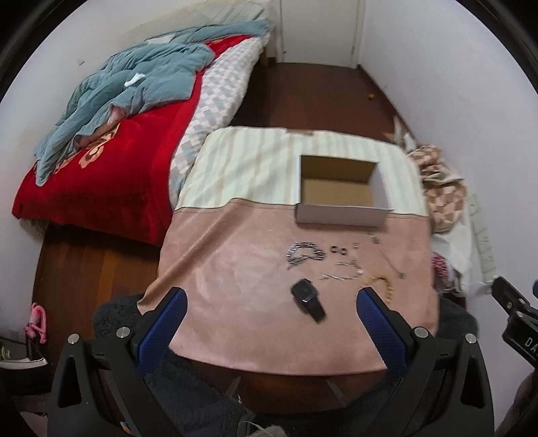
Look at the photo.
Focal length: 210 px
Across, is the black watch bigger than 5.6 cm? No
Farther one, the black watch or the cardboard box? The cardboard box
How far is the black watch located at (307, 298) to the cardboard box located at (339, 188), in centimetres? 25.5 cm
